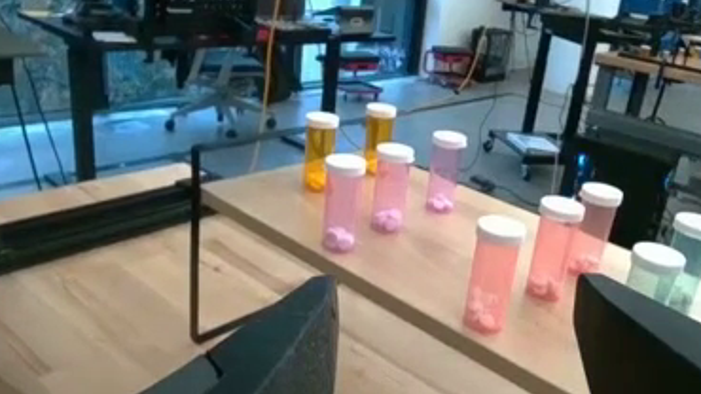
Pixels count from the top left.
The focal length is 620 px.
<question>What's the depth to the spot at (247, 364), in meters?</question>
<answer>about 0.073 m</answer>
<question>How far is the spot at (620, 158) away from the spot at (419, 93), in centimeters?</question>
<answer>about 253.0 cm</answer>
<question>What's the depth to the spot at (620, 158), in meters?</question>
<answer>about 2.696 m</answer>
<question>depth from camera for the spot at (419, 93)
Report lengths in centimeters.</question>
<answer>about 504.5 cm</answer>
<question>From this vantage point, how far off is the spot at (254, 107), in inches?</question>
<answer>about 153.2 in</answer>
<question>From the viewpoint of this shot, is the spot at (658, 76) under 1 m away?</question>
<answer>no</answer>
